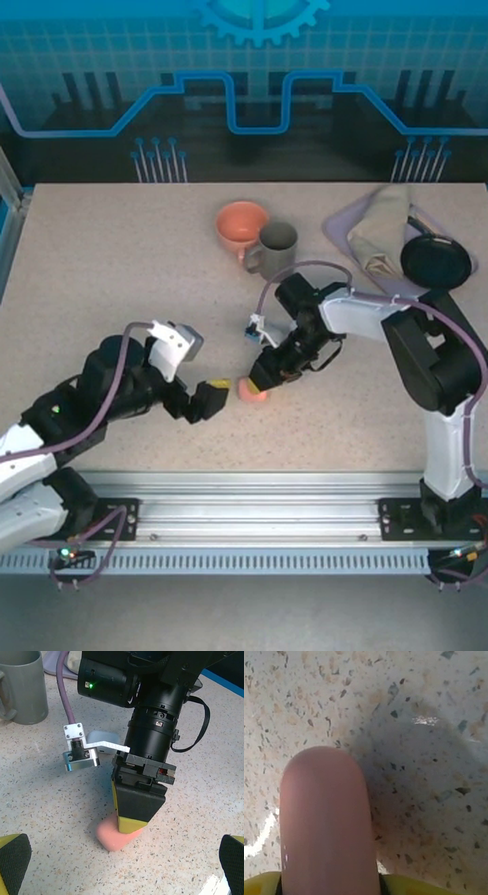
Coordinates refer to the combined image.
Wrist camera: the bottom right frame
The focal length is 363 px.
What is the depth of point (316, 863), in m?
0.07
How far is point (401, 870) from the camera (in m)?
0.10
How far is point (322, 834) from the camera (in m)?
0.07
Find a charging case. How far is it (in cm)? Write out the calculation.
Position in the image: (325, 828)
Edges: (281, 864), (375, 858)
Apparent size = √((375 - 281)² + (864 - 858)²) = 94 px
True size ≈ 2.0 cm
Distance from the camera = focal length · true size / apparent size = 363 · 2.0 / 94 = 7.7 cm
